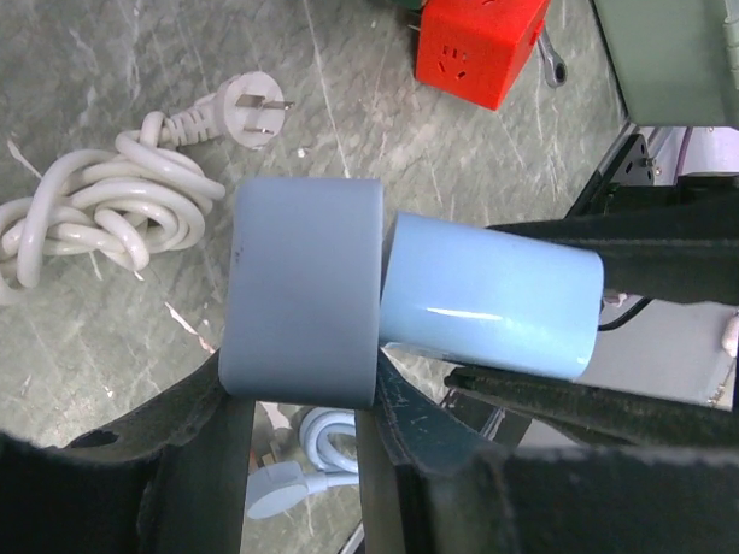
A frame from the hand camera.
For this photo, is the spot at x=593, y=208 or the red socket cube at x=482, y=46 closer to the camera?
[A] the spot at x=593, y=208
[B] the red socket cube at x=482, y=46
B

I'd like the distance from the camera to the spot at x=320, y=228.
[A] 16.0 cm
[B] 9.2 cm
B

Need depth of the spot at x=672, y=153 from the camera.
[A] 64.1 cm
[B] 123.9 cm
A

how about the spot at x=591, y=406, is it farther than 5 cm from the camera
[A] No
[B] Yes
B

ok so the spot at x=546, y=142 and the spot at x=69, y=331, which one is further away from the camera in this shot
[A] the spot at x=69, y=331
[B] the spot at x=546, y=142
B

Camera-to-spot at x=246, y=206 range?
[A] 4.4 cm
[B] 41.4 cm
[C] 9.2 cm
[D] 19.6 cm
C

